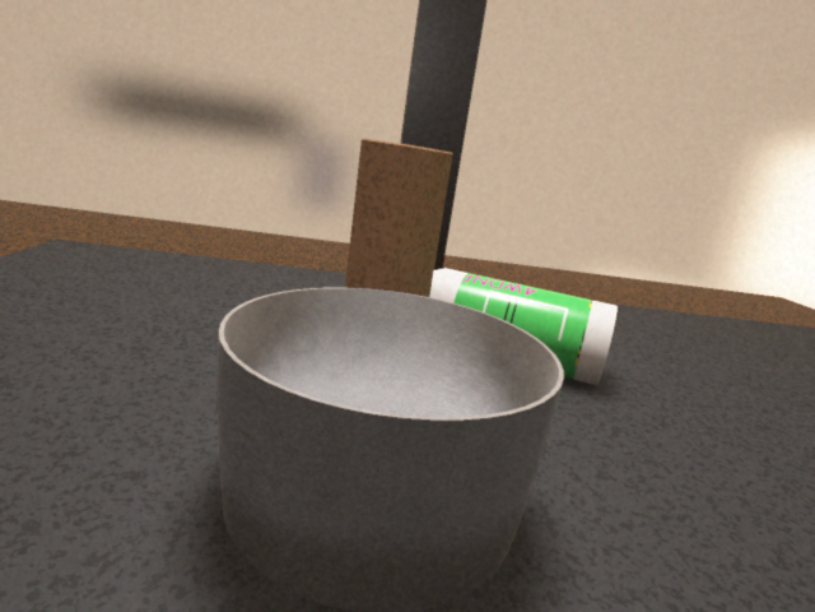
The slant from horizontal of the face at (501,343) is 89°.
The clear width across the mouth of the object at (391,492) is 11 centimeters.
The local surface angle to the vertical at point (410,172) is 0°.
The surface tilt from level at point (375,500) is 88°.
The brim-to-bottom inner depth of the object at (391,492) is 6 centimeters.
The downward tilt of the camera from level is 16°.
